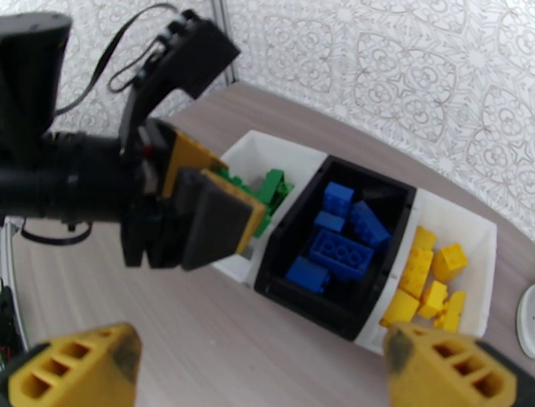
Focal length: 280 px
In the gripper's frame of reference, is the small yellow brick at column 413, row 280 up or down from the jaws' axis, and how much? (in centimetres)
Move 11.4 cm down.
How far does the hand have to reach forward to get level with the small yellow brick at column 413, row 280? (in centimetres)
14.7 cm from the fingertips.
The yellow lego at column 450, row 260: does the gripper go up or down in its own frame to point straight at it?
Move the gripper down.
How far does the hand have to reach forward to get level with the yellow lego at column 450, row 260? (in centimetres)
15.1 cm from the fingertips.
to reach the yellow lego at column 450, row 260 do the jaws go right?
Yes.
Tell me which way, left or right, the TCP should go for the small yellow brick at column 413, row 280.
Right, as far as I can tell.
